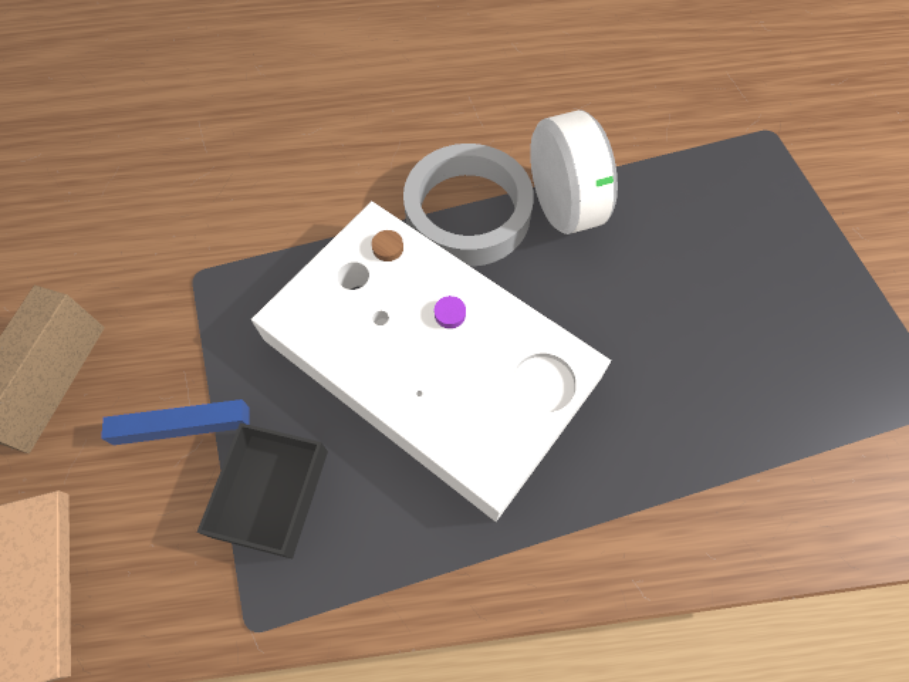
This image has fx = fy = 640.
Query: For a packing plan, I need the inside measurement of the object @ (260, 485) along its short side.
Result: 5.1 cm
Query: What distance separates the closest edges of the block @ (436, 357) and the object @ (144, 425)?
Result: 4.3 cm
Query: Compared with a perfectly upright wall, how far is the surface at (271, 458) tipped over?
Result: 90°
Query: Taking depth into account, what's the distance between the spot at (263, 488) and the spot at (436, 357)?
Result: 14.2 cm
